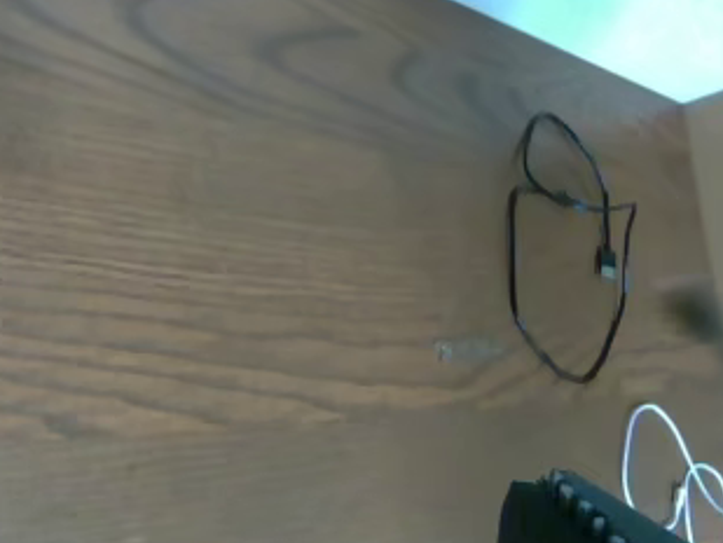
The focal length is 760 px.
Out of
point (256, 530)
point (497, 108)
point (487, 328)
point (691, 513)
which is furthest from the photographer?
point (691, 513)

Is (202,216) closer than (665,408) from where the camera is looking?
Yes

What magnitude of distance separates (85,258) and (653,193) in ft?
2.352

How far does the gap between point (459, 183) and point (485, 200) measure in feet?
0.118

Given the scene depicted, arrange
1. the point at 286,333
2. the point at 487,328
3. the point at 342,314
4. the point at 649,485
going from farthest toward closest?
the point at 649,485, the point at 487,328, the point at 342,314, the point at 286,333

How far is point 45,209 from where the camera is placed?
373 millimetres

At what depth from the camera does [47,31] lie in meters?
0.389

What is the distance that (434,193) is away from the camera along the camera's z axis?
619 mm

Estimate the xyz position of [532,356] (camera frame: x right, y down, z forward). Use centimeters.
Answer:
(14.1, 7.2, 67.8)

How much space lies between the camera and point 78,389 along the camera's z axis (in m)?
0.371

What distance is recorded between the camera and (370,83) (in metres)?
0.587

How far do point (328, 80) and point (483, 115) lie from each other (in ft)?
0.625

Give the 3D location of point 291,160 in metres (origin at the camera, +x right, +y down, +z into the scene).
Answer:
(-0.048, -0.075, 0.509)

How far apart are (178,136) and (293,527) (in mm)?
244

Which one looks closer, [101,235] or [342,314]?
[101,235]

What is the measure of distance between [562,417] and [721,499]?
0.316m

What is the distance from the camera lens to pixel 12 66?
0.372 meters

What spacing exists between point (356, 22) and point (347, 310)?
22.6 centimetres

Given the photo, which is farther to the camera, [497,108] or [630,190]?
[630,190]

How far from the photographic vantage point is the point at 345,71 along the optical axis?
1.858ft

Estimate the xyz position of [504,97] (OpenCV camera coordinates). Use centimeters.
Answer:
(12.8, -16.1, 72.4)

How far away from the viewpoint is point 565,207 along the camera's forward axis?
765mm

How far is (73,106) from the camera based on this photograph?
39.4 centimetres
